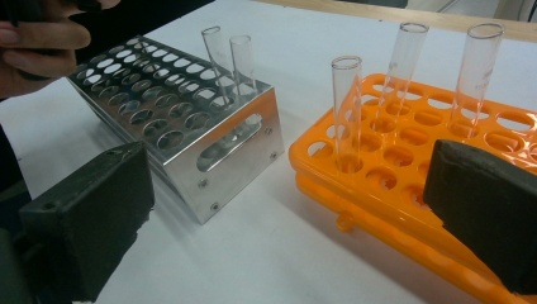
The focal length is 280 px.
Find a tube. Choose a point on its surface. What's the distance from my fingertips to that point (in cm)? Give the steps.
Where the fingertips would meet: at (289, 167), depth ≈ 11.2 cm
Tube: at (485, 33), depth ≈ 13.6 cm
Forward = object depth - fingertip depth = 13.6 - 11.2 = 2.4 cm
Right of the fingertips ≈ 9.9 cm
Down from the fingertips ≈ -6.5 cm
Total distance = √(forward² + right² + down²) = √(2.4² + 9.9² + (-6.5)²) = 12.1 cm
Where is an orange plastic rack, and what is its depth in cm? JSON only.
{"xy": [374, 195], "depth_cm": 15.9}
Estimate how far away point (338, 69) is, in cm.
13.9
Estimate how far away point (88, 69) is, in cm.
30.4
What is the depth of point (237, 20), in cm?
52.7
